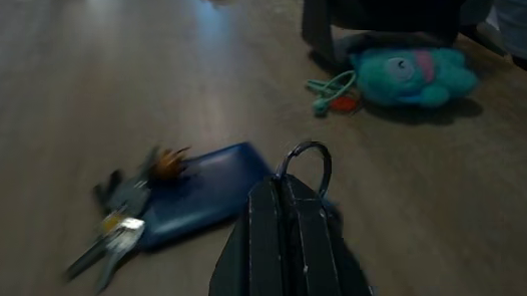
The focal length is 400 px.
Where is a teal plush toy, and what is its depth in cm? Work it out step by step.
Pixel: (426, 76)
Opposite edges: (357, 78), (476, 78)
Apparent size = 476 - 357 = 119 px
Real size ≈ 9.3 cm
Depth = focal length · real size / apparent size = 400 · 9.3 / 119 = 31.3 cm
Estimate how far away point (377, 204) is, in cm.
25.6
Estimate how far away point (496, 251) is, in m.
0.218
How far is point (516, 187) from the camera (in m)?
0.256
